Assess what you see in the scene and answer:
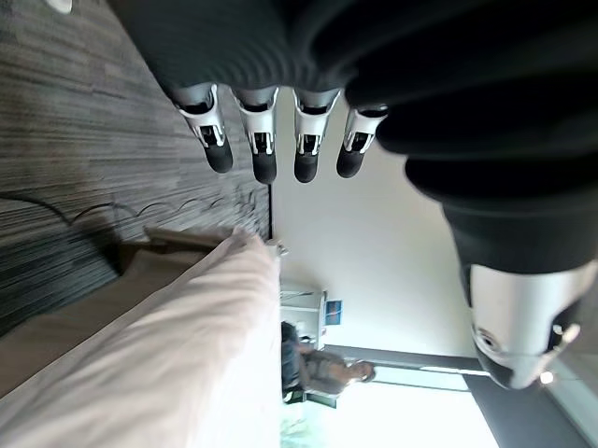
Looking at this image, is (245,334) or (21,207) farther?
(21,207)

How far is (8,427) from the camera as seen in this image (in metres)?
0.244

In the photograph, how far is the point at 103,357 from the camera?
335 millimetres

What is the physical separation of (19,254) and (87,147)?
13.40 inches

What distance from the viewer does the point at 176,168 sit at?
4.153ft

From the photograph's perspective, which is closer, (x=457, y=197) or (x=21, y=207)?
(x=457, y=197)

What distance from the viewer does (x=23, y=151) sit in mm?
662

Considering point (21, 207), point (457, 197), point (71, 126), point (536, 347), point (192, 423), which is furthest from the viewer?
point (71, 126)

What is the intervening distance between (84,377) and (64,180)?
0.677 metres

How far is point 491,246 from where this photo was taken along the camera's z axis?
9.8 centimetres

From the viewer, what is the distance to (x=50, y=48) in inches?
27.85

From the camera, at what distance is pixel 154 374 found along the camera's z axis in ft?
1.160

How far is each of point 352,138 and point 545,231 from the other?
0.092 m

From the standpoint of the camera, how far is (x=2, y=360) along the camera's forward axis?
1.167 ft

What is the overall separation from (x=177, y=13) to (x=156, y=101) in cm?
127.1

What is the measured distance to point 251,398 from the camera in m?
0.606

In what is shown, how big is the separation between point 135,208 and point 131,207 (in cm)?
2.1

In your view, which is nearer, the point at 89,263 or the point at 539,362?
the point at 539,362

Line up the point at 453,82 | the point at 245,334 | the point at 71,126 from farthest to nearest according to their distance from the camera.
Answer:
the point at 71,126 > the point at 245,334 > the point at 453,82

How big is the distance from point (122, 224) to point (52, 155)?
0.294 meters

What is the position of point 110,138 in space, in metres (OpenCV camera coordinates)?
(-0.600, -0.316, 0.910)

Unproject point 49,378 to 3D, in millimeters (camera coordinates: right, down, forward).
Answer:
(-267, 145, 306)

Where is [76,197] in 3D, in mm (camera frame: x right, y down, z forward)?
(-621, -118, 799)
